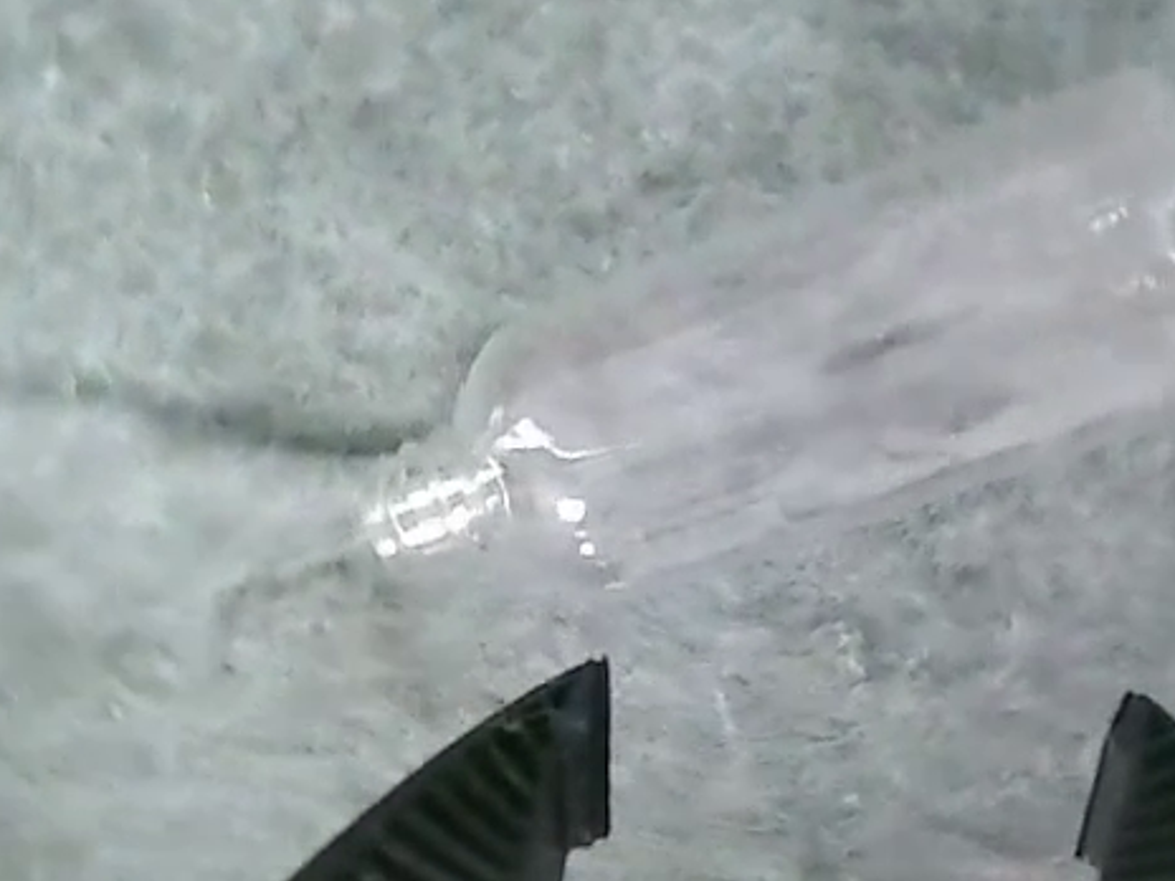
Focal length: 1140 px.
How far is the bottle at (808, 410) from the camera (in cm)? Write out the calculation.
Real size: about 4.8 cm
Endpoints: (744, 236), (849, 521)
Size in pixels = sqrt((849 - 744)^2 + (521 - 236)^2) = 304 px
Depth = focal length * real size / size in pixels = 1140 * 4.8 / 304 = 18.0 cm
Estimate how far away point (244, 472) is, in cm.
18.0
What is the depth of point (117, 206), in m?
0.16
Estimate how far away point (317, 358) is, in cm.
17.1
